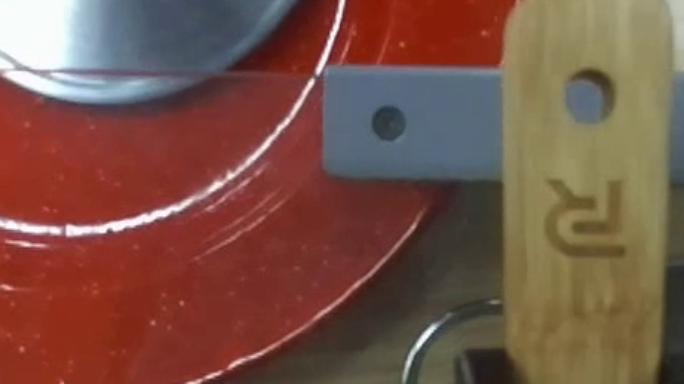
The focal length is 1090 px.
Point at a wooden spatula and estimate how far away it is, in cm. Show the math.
Pixel: (591, 27)
Opposite edges: (505, 304), (662, 304)
Span in the image = 662 - 505 = 157 px
Physical span ~ 2.3 cm
Depth = focal length * physical span / span in the image = 1090 * 2.3 / 157 = 16.0 cm
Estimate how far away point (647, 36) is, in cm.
15.4
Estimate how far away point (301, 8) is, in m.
0.295
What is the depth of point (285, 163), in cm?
29.0
